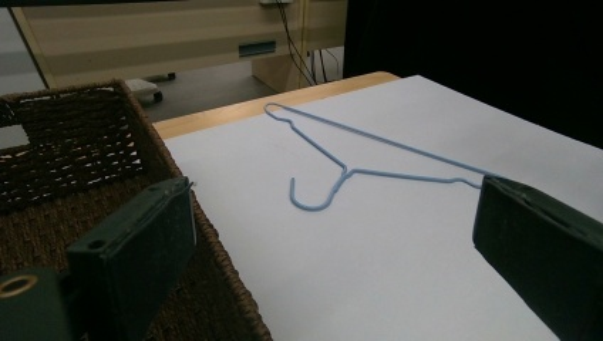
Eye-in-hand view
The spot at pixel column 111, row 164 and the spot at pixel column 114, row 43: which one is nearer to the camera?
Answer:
spot at pixel column 111, row 164
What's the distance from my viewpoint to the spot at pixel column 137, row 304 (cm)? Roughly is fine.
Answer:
6
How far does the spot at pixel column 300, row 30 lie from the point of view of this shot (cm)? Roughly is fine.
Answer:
163
